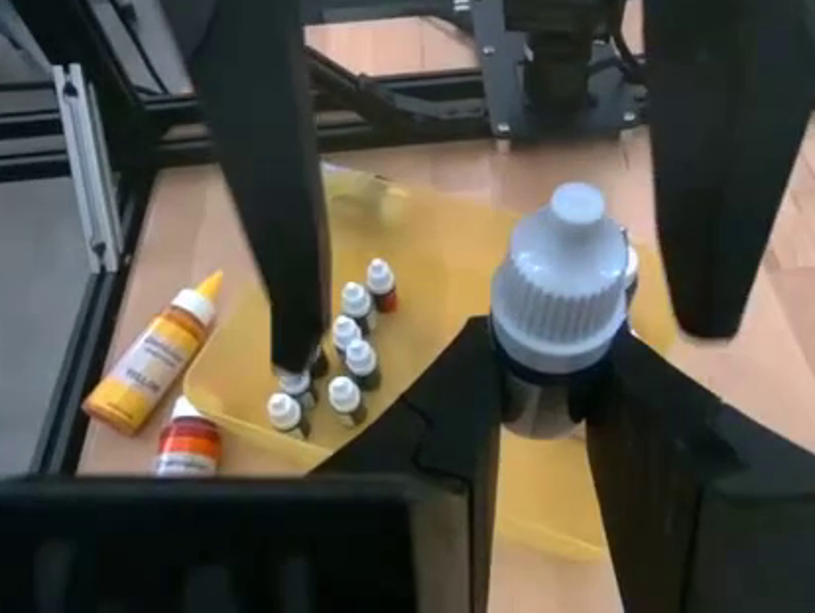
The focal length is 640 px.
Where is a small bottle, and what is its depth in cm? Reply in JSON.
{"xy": [188, 458], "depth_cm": 35.9}
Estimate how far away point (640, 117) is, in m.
0.56
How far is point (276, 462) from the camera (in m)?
0.39
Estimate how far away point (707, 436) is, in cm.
6.7
